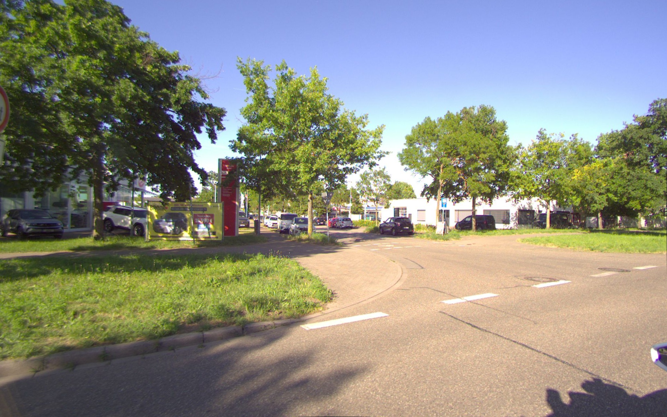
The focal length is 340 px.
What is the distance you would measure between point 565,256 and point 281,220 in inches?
875

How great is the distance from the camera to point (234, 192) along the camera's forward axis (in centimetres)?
2263

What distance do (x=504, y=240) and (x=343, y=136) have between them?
1168 centimetres

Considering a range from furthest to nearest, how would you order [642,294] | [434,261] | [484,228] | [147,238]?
[484,228]
[147,238]
[434,261]
[642,294]

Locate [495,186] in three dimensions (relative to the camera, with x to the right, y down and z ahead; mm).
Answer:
(14194, -2102, 30366)

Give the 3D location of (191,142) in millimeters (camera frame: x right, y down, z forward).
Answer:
(-7590, -3444, 17964)

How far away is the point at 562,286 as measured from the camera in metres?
7.53

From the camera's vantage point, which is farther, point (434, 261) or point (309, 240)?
point (309, 240)

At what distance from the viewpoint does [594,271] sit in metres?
9.61

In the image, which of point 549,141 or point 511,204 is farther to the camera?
point 511,204

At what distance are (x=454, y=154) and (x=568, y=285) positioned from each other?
21.4 meters

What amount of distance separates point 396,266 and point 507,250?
7.25 m

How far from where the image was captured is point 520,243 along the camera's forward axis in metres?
19.3

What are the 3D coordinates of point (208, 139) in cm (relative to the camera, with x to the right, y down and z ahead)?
(-621, -336, 1665)

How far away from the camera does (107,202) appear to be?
26.8 m

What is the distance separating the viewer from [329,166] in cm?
2045

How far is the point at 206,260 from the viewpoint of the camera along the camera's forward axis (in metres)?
9.98

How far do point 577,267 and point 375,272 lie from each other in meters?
6.19

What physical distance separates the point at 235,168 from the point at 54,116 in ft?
37.8

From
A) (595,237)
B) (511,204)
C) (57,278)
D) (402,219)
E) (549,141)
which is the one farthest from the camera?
(511,204)

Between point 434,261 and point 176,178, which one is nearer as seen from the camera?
point 434,261

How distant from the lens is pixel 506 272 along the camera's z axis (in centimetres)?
923

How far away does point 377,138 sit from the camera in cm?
1929
